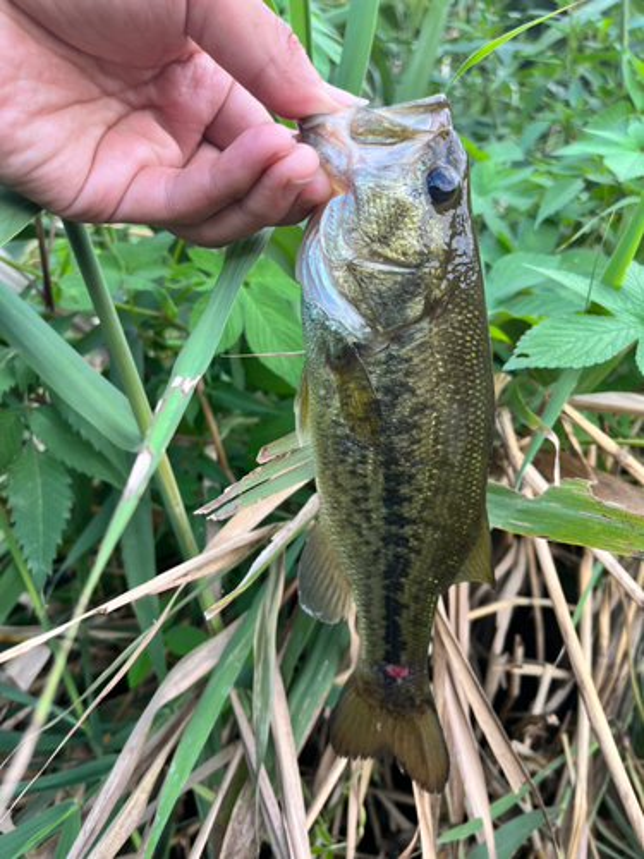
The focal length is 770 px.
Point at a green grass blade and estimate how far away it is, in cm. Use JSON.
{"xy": [184, 385], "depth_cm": 31.3}
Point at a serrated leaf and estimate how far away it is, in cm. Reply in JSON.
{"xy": [38, 507], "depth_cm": 40.9}
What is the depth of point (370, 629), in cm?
42.7
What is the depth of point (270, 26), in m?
0.37
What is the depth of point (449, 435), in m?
0.39
